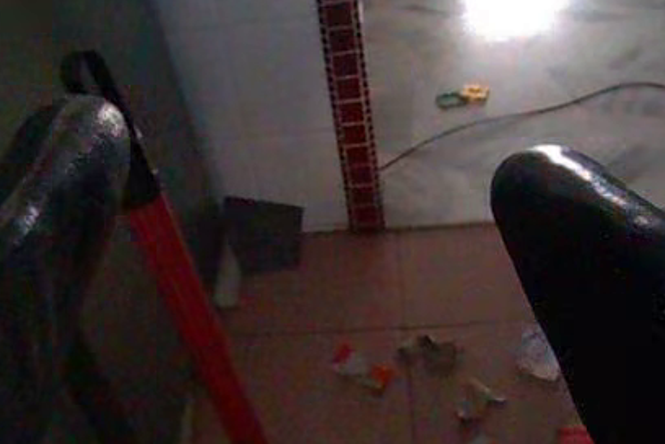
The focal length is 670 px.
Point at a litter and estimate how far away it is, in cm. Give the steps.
Location: (352, 366)
Endpoints: (334, 354), (387, 383)
Size in pixels = sqrt((387 - 334)^2 + (383 - 354)^2) = 60 px
Real size ≈ 10.6 cm
Depth = focal length * real size / size in pixels = 670 * 10.6 / 60 = 118.4 cm
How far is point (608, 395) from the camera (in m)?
0.076
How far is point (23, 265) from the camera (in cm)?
7.0
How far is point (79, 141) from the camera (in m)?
0.090
